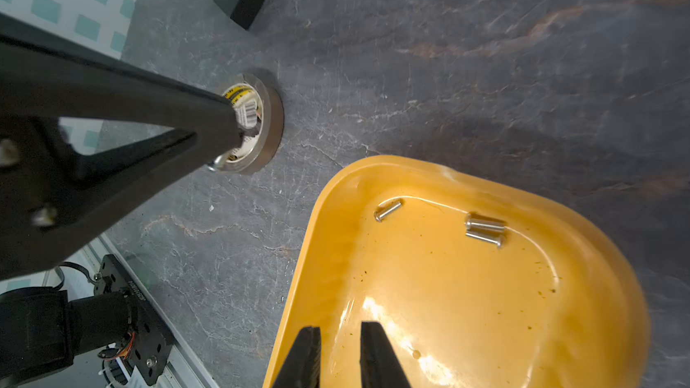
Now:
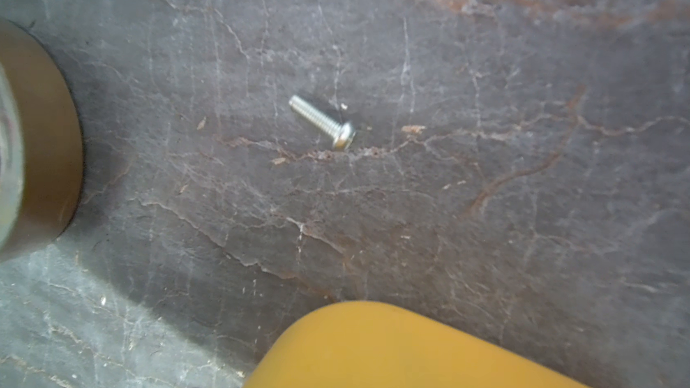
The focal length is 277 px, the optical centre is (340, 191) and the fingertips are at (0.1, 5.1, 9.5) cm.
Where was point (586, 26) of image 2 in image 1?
[476, 56]
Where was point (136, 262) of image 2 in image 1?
[297, 171]
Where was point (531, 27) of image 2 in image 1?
[455, 59]
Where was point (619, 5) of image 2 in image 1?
[487, 47]
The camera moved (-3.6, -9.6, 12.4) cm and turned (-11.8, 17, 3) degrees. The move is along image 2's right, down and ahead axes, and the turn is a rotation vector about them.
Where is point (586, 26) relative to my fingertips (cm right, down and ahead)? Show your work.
Same point in image 1: (476, 56)
Lens distortion: small
With the camera's turn undone = (476, 56) rotated by (11.8, -17, -3) degrees = (386, -11)
Parallax in x = 386 − 586 = -200 px
Pixels from centre = 386 − 340 = 46 px
Depth = (focal length × move right − pixels from centre × move ahead) / parallax = (277 × (-3.6) − 46 × 12.4) / (-200) = (-997.2 − 570.4) / (-200) = -1567.6 / (-200) = 7.8 cm
Right of the camera ≈ 7.0 cm
Down from the camera ≈ -4.4 cm
From the fingertips = (right, down, depth) − fingertips = (7.0, -4.4, 7.8) − (0.1, 5.1, 9.5) = (6.9, -9.5, -1.7) cm
Between the fingers? no
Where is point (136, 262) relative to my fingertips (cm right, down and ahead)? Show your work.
Same point in image 1: (297, 171)
Lens distortion: small
With the camera's turn undone = (297, 171) rotated by (11.8, -17, -3) degrees = (199, 111)
Parallax in y = 111 − 262 = -151 px
Pixels from centre = 111 − 191 = -80 px
Depth = (focal length × move down − pixels from centre × move ahead) / parallax = (277 × (-9.6) − (-80) × 12.4) / (-151) = (-2659.2 − (-992)) / (-151) = -1667.2 / (-151) = 11.0 cm
Right of the camera = (x − centre x) × depth / focal length = (136 − 340) × 11.0 / 277 = -8.1 cm
Down from the camera = (y − centre y) × depth / focal length = (262 − 191) × 11.0 / 277 = 2.8 cm
From the fingertips = (right, down, depth) − fingertips = (-8.1, 2.8, 11.0) − (0.1, 5.1, 9.5) = (-8.2, -2.3, 1.5) cm
Between the fingers? no
